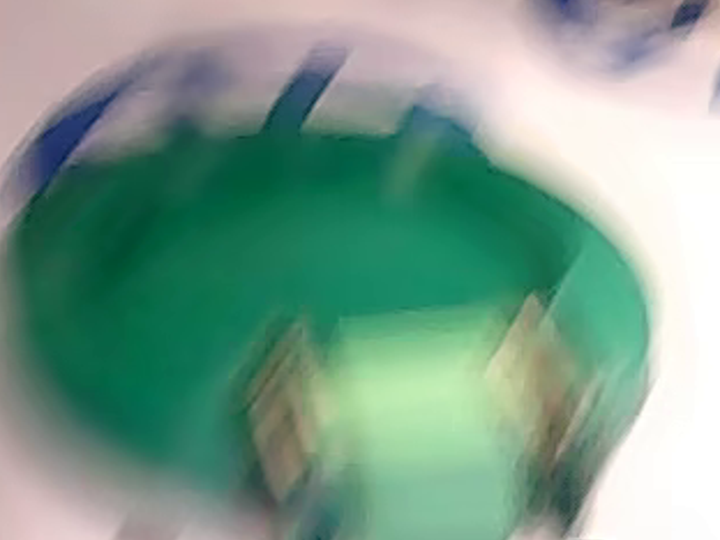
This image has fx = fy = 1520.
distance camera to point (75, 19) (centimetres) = 37.2
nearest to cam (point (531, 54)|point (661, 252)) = point (661, 252)
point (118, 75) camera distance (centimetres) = 34.8
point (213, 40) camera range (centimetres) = 36.4
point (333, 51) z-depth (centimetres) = 36.3
